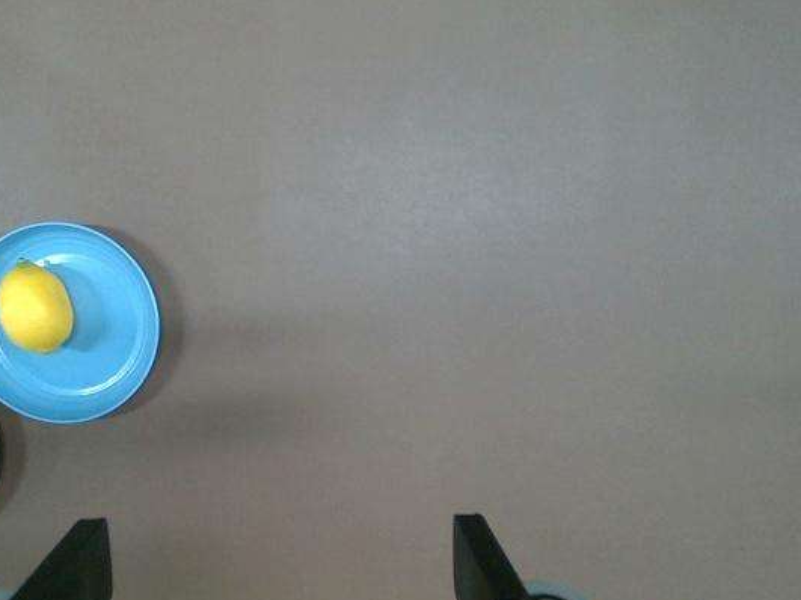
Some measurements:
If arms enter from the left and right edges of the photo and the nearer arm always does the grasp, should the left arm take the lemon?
Yes.
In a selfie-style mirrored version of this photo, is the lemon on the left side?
No.
